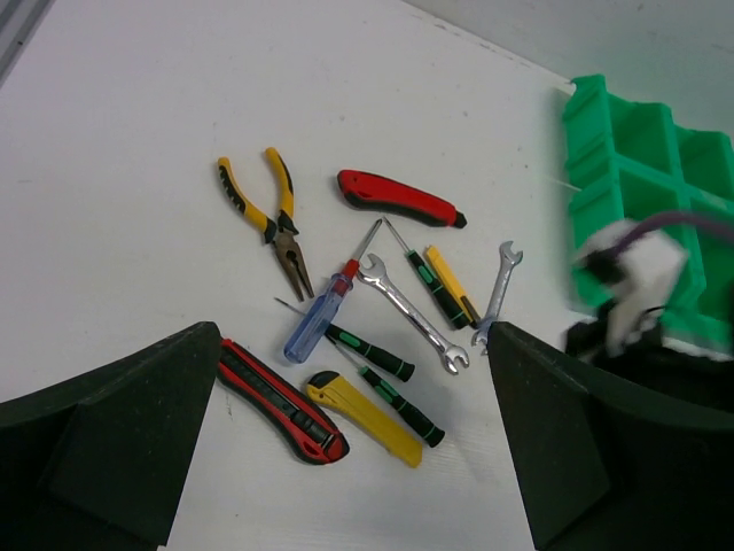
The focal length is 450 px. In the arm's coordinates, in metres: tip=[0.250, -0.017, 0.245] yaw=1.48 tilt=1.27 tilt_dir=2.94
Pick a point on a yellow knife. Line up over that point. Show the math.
Yellow knife: pixel (365, 417)
Where the gripper would land: (260, 401)
Offset right in the picture: about 0.092 m
Offset up in the picture: about -0.010 m
Picture right, in the arm's axes = (cos(yaw), sin(yaw)) = (cos(1.48), sin(1.48)) = (0.091, 0.996)
Picture up, in the arm's axes = (-sin(yaw), cos(yaw)) = (-0.996, 0.091)
Move = offset right * picture right + offset up * picture up = 0.092 * (0.091, 0.996) + (-0.010) * (-0.996, 0.091) = (0.018, 0.091) m
New position = tip + move = (0.250, -0.017) + (0.018, 0.091) = (0.268, 0.074) m
Length of the move = sqrt(0.018^2 + 0.091^2) = 0.093 m
Lined up to begin with (within 0.02 m)? 0.093 >= 0.02, so no
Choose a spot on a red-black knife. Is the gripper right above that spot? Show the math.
Red-black knife: pixel (275, 400)
Where the gripper would land: (260, 401)
Offset right in the picture: about 0.013 m
Offset up in the picture: about 0.002 m
Picture right, in the arm's axes = (cos(yaw), sin(yaw)) = (cos(1.48), sin(1.48)) = (0.091, 0.996)
Picture up, in the arm's axes = (-sin(yaw), cos(yaw)) = (-0.996, 0.091)
Move = offset right * picture right + offset up * picture up = 0.013 * (0.091, 0.996) + 0.002 * (-0.996, 0.091) = (-0.001, 0.013) m
New position = tip + move = (0.250, -0.017) + (-0.001, 0.013) = (0.249, -0.004) m
Length of the move = sqrt((-0.001)^2 + 0.013^2) = 0.013 m
Lined up (within 0.02 m)? 0.013 < 0.02, so yes
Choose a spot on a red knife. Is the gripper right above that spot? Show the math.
Red knife: pixel (401, 198)
Where the gripper would land: (260, 401)
Offset right in the picture: about 0.129 m
Offset up in the picture: about 0.215 m
Picture right, in the arm's axes = (cos(yaw), sin(yaw)) = (cos(1.48), sin(1.48)) = (0.091, 0.996)
Picture up, in the arm's axes = (-sin(yaw), cos(yaw)) = (-0.996, 0.091)
Move = offset right * picture right + offset up * picture up = 0.129 * (0.091, 0.996) + 0.215 * (-0.996, 0.091) = (-0.202, 0.148) m
New position = tip + move = (0.250, -0.017) + (-0.202, 0.148) = (0.048, 0.131) m
Length of the move = sqrt((-0.202)^2 + 0.148^2) = 0.250 m
Lined up (within 0.02 m)? 0.250 >= 0.02, so no
